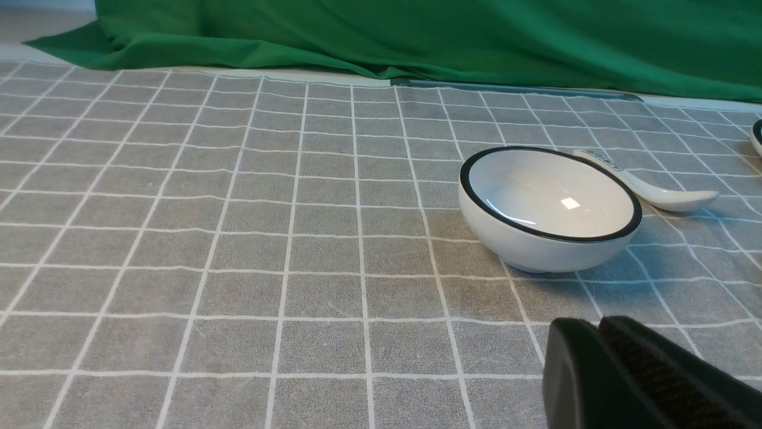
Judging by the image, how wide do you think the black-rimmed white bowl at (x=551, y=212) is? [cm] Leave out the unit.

10.9

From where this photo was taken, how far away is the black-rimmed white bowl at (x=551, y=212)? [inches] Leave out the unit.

14.6

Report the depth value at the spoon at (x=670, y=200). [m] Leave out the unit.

0.423

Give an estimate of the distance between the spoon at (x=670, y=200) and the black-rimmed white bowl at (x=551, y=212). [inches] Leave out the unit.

4.7

